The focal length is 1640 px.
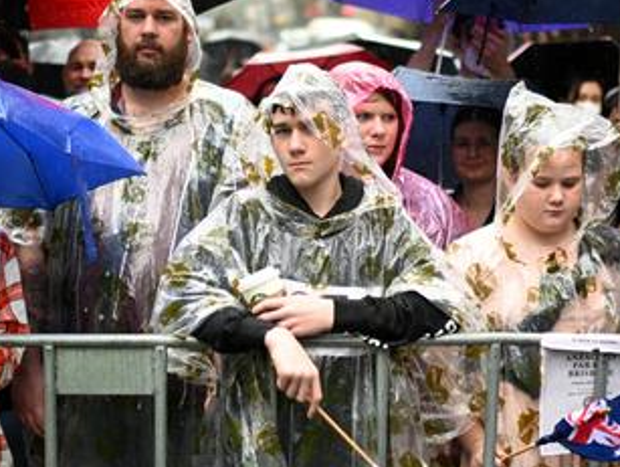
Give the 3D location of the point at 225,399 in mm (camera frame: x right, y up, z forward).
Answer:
(-231, -452, 4458)

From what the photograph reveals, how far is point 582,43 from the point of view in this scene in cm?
822

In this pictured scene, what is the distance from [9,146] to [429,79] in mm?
2298

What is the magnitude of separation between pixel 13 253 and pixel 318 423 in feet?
3.28

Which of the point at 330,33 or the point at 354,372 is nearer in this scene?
the point at 354,372

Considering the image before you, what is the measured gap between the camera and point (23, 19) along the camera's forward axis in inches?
257

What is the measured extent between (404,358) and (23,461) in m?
1.50

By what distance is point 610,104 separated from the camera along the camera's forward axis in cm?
775

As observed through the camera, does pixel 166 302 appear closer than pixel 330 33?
Yes

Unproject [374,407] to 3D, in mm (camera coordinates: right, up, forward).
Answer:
(174, -468, 4419)

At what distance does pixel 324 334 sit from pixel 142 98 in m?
1.13

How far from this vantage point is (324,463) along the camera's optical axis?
446 centimetres

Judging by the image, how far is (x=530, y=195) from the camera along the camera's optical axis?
4.69 m

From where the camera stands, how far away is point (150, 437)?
484cm

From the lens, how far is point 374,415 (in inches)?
174

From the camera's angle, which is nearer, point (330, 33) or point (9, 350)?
point (9, 350)

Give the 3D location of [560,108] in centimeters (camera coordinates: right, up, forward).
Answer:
(72, 36, 478)

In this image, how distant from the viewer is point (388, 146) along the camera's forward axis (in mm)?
5571

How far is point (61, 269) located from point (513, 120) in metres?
1.45

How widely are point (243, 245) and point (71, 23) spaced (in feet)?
7.17

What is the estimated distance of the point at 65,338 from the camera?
4296 mm
